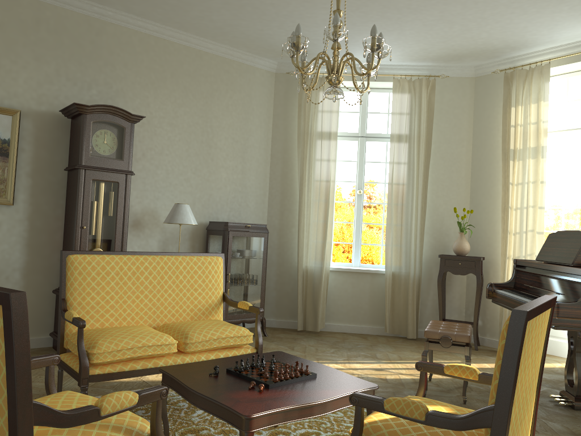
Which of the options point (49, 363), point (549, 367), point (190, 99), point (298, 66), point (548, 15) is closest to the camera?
point (49, 363)

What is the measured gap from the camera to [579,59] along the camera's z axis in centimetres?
570

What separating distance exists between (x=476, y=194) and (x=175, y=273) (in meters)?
4.32

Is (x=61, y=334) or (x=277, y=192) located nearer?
(x=61, y=334)

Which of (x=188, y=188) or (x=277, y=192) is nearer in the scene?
(x=188, y=188)

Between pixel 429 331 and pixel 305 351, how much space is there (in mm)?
1809

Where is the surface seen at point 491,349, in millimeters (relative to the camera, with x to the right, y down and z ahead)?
(2444, 1607, 6131)

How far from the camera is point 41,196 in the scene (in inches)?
201

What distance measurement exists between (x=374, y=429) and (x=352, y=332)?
4.85 m

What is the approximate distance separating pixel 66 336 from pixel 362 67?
2635 mm

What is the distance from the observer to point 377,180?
709 cm

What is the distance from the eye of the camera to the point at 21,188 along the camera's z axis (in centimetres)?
498

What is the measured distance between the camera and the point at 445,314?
6631mm

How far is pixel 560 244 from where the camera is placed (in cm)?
420

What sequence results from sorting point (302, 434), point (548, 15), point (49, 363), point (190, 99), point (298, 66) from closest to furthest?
point (49, 363), point (298, 66), point (302, 434), point (548, 15), point (190, 99)

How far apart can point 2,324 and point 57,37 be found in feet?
15.0

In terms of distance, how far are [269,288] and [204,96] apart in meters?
2.67

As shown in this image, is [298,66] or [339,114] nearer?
[298,66]

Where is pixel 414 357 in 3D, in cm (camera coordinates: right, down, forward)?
(136, 153, 553)

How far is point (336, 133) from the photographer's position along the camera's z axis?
6.68 m

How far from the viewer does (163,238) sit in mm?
5943

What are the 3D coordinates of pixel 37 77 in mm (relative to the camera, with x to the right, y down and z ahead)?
(-2547, -1412, 5058)

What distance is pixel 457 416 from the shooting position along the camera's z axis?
1.70 m
